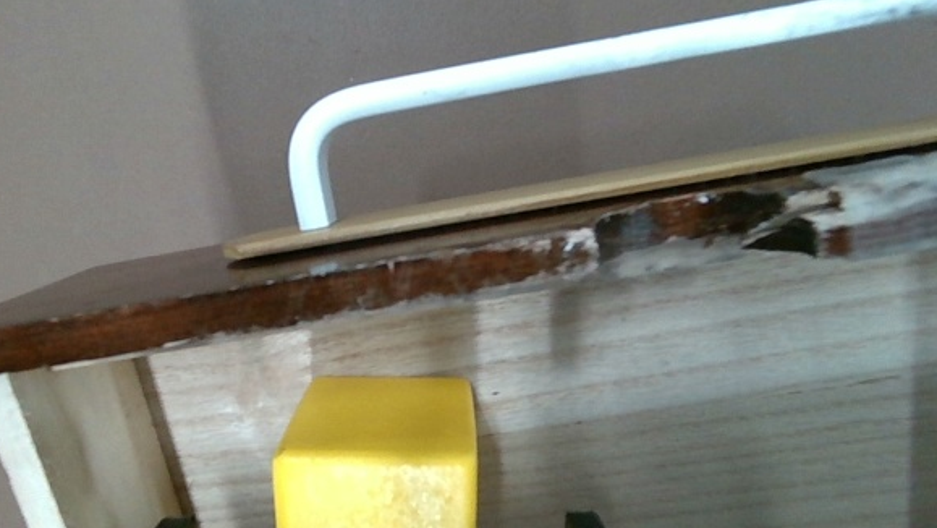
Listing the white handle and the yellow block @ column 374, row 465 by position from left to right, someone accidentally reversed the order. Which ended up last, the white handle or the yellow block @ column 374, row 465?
The yellow block.
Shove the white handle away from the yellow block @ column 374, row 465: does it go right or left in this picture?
Right.
